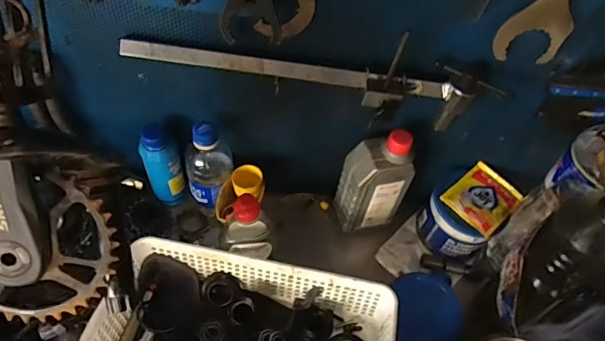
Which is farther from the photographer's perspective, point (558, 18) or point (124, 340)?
point (124, 340)

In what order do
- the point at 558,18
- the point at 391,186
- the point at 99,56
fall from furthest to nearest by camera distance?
the point at 391,186 > the point at 99,56 > the point at 558,18

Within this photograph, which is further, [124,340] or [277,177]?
[277,177]

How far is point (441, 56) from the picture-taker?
51.4 cm

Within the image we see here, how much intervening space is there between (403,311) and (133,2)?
0.475m

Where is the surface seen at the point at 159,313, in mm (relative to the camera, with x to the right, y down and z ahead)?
(-184, 184, 594)

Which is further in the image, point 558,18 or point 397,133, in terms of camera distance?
point 397,133

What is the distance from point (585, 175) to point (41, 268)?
0.515 meters

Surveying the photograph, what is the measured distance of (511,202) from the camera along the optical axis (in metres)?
0.637

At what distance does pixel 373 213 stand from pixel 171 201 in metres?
0.293

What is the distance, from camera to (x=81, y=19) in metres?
0.498

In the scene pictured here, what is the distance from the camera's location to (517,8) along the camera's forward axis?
461mm

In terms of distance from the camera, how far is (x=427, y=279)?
63.6 cm

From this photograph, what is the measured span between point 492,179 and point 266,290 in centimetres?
35.1

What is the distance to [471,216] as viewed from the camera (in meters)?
0.611

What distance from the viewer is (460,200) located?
0.624 m

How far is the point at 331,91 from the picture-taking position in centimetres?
56.2

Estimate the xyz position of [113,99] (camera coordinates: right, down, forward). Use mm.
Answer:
(-242, -91, 591)

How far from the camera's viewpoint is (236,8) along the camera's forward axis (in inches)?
18.12

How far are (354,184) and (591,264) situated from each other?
0.899 feet

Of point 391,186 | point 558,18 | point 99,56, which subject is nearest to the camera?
point 558,18

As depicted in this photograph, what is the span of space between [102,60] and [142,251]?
0.769 feet

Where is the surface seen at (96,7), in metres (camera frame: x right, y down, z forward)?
(-0.216, -0.171, 0.484)
